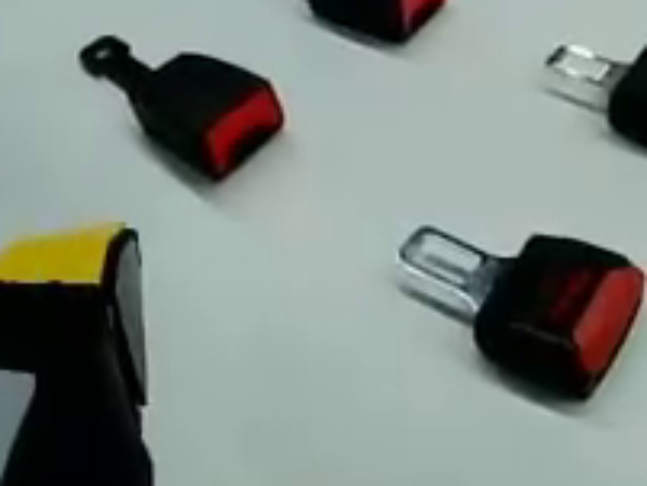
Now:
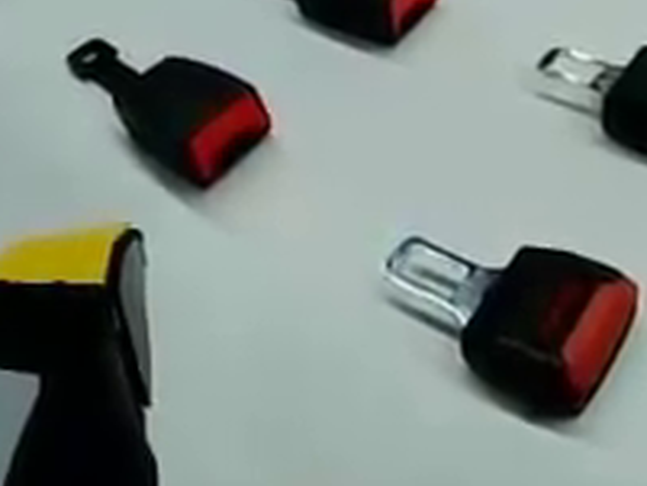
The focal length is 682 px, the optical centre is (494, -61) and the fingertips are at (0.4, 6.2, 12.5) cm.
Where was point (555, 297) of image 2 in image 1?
[564, 284]
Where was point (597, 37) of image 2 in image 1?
[602, 35]
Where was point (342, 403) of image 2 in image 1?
[356, 390]
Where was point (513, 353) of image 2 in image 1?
[526, 337]
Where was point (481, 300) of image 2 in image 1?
[492, 288]
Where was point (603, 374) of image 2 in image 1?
[612, 358]
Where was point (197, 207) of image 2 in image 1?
[211, 199]
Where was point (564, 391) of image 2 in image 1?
[575, 373]
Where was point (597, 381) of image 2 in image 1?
[606, 364]
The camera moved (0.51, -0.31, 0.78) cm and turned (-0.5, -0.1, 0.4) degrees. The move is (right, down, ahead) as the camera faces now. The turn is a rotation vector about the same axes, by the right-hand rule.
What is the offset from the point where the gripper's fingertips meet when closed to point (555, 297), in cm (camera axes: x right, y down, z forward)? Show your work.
Same point in image 1: (564, 284)
Lens distortion: too large to triangulate
Depth by eye ~ 19.7 cm
Right of the camera ~ 2.0 cm
Down from the camera ~ 11.5 cm
Offset = (right, down, depth) - fingertips = (2.0, 11.5, 19.7) - (0.4, 6.2, 12.5) = (1.6, 5.3, 7.2) cm
Between the fingers? no
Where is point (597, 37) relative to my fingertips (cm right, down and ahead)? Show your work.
Same point in image 1: (602, 35)
Lens distortion: small
Corrected for the turn = (602, 35) rotated by (0.5, 0.1, -0.4) degrees = (604, 28)
Shift in y = 28 - 37 = -9 px, too small to triangulate
Depth by eye ~ 37.1 cm
Right of the camera = (x - centre x) * depth / focal length = (597 - 494) * 37.1 / 682 = 5.6 cm
Down from the camera = (y - centre y) * depth / focal length = (37 - (-61)) * 37.1 / 682 = 5.3 cm
Offset = (right, down, depth) - fingertips = (5.6, 5.3, 37.1) - (0.4, 6.2, 12.5) = (5.2, -0.9, 24.6) cm
Between the fingers? no
